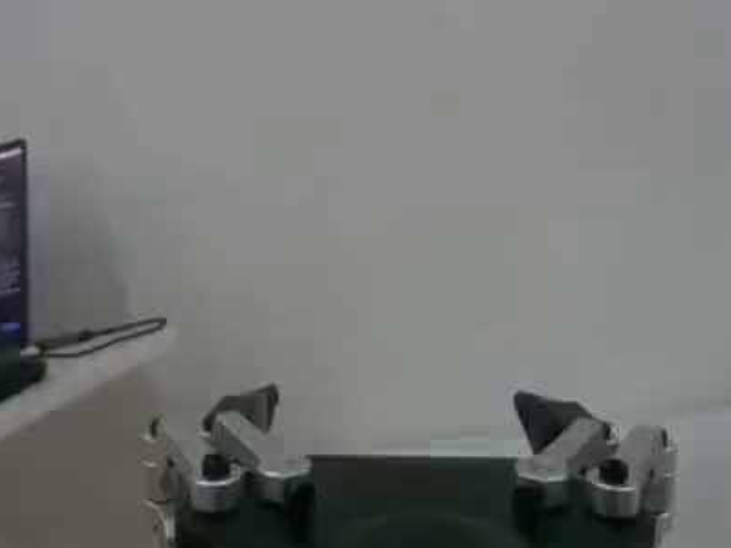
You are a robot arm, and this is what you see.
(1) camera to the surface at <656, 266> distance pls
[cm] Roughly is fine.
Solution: 66
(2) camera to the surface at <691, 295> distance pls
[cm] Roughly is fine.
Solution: 66
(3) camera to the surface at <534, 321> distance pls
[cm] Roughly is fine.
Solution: 70
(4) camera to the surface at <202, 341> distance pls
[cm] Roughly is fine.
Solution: 80
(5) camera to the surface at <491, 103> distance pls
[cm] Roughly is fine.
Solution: 67
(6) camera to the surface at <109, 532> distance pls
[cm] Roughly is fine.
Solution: 87
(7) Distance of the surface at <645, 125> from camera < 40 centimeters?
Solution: no
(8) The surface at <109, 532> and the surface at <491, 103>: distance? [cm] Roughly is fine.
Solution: 78
